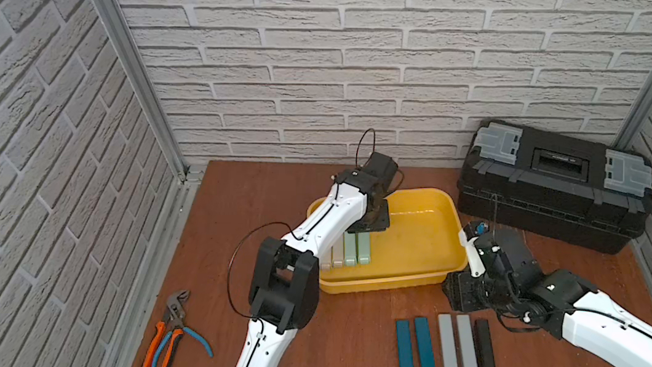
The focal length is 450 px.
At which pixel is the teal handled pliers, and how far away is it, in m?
(173, 324), 0.927 m
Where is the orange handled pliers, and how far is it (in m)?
(174, 342), 0.907 m
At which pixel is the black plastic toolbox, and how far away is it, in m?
(586, 194), 0.962 m
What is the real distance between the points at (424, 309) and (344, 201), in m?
0.35
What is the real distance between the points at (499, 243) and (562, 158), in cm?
50.8
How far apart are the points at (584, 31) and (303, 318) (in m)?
0.84
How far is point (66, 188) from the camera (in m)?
0.80
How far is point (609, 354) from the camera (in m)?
0.52
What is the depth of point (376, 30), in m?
0.96
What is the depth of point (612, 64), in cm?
102.6
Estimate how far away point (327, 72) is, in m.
1.04
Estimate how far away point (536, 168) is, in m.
0.99
